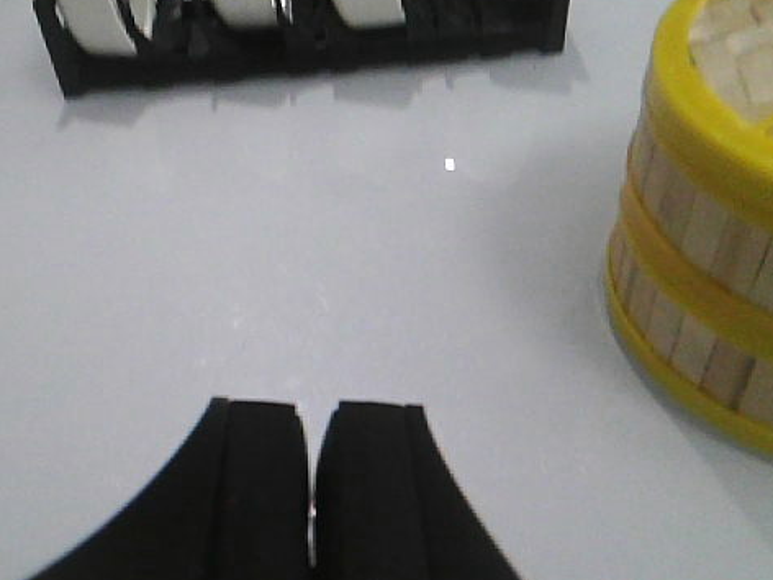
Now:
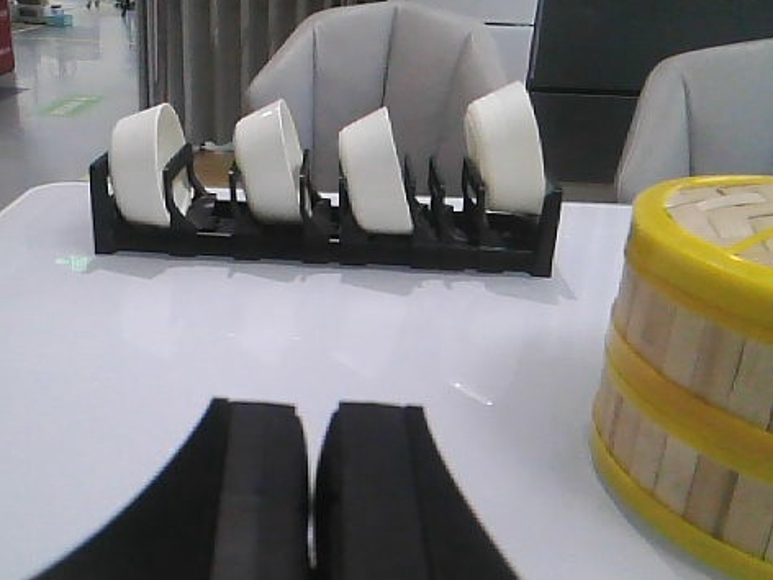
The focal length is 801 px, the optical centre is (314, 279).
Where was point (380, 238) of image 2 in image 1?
[371, 34]
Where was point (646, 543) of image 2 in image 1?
[659, 409]
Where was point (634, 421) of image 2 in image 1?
[649, 291]
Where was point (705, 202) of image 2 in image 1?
[736, 36]
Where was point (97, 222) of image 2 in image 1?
[57, 62]
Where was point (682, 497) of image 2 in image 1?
[698, 371]
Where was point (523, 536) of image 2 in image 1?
[535, 418]
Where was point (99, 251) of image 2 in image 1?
[68, 95]
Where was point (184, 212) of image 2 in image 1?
[149, 32]
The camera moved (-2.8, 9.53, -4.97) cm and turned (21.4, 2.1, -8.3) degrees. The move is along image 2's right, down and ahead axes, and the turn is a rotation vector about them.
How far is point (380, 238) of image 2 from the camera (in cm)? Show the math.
Match in image 1: (371, 34)
Lens distortion: small
Corrected for the turn = (371, 34) rotated by (-21.4, -2.1, 8.3) degrees = (352, 348)
Shift in y = 348 - 238 = 110 px
Pixels from centre = 348 - 279 = 69 px
Depth = (focal length * move down - pixels from centre * move ahead) / shift = (801 * 9.53 - 69 * (-4.97)) / 110 = (7633.53 - (-342.93)) / 110 = 7976.46 / 110 = 72.5 cm
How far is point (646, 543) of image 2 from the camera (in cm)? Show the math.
Match in image 1: (659, 409)
Lens distortion: small
Corrected for the turn = (659, 409) rotated by (-21.4, -2.1, 8.3) degrees = (627, 804)
Shift in y = 804 - 543 = 261 px
Pixels from centre = 804 - 279 = 525 px
Depth = (focal length * move down - pixels from centre * move ahead) / shift = (801 * 9.53 - 525 * (-4.97)) / 261 = (7633.53 - (-2609.25)) / 261 = 10242.78 / 261 = 39.2 cm
